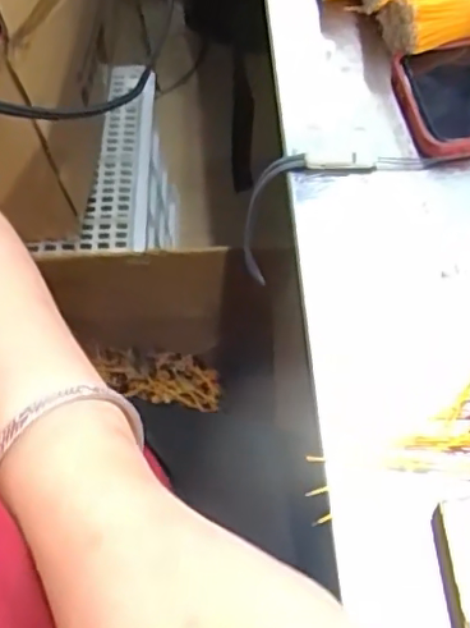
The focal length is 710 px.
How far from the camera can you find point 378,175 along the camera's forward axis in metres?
0.382

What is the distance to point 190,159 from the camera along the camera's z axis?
4.907ft

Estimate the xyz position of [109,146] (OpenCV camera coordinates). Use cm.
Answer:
(-17.7, -23.5, 98.7)

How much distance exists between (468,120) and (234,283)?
50.3 centimetres

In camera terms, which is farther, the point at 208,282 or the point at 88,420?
the point at 208,282

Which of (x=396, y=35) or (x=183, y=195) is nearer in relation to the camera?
(x=396, y=35)

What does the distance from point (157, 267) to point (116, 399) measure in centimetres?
57.5

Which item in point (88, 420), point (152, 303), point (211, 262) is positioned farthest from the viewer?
point (152, 303)

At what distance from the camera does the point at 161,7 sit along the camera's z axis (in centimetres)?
160.6

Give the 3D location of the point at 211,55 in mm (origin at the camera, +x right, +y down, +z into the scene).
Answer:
(-46, -495, 1345)

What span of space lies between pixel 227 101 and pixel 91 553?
131.2cm

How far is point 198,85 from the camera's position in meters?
1.463

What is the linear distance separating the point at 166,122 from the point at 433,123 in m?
1.159

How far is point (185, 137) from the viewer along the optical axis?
147.5 centimetres

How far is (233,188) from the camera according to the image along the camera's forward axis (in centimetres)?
150.4

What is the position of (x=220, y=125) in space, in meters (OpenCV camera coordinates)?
(-0.031, -0.387, 1.449)

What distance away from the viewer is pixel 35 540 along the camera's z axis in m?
0.213

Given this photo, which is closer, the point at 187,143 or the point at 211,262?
the point at 211,262

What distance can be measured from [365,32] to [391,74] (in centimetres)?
4.6

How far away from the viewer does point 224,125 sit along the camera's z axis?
1448mm

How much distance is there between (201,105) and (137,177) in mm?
520

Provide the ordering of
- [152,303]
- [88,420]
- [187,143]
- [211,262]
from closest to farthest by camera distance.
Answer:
[88,420] < [211,262] < [152,303] < [187,143]

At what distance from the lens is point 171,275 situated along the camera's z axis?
843 millimetres
